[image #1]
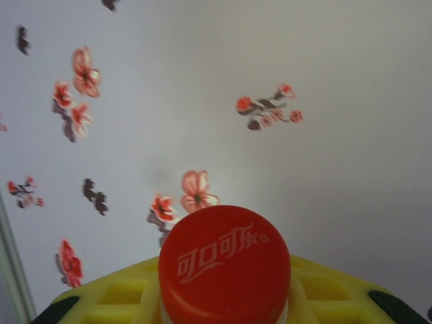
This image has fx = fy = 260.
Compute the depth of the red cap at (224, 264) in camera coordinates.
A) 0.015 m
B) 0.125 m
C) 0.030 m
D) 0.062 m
D
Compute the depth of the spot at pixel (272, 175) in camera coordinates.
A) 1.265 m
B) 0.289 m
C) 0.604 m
B
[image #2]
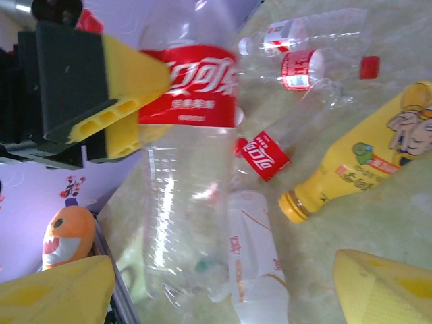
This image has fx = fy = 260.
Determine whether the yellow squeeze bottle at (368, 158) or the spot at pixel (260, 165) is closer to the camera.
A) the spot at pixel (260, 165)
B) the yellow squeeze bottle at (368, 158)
B
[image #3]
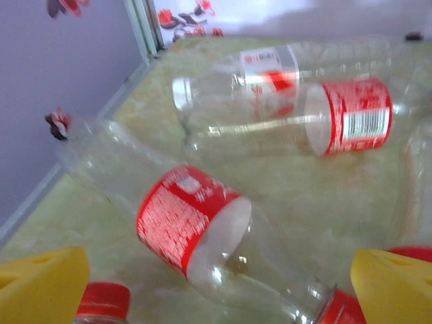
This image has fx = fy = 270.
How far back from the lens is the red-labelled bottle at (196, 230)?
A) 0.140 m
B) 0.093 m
A
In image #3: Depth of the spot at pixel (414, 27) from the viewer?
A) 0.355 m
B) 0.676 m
A
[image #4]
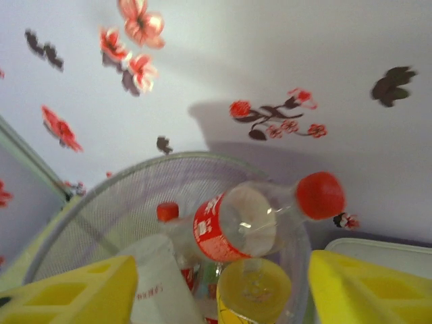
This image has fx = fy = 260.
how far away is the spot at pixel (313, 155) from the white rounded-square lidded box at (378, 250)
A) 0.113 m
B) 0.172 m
B
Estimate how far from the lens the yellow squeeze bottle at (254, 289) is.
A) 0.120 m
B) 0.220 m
B
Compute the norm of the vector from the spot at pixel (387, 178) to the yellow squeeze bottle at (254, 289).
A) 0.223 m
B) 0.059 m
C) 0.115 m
A
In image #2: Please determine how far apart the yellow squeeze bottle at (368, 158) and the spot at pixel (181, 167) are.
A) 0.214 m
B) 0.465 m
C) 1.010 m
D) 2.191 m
A
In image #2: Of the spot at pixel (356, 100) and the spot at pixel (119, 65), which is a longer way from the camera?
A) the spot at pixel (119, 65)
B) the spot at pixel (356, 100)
B
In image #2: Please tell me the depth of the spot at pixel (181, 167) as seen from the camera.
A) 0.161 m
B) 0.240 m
A
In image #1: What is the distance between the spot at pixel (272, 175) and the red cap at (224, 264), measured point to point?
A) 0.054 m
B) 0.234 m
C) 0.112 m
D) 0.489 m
B
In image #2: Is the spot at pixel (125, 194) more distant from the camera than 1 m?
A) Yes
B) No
B
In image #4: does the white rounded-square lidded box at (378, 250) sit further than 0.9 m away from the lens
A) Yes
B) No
B
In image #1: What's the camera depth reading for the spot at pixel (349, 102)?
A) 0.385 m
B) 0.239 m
B
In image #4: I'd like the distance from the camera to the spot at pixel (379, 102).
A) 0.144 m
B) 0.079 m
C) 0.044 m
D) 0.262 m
D
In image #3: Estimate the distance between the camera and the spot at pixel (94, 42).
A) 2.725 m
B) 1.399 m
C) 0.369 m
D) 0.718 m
C
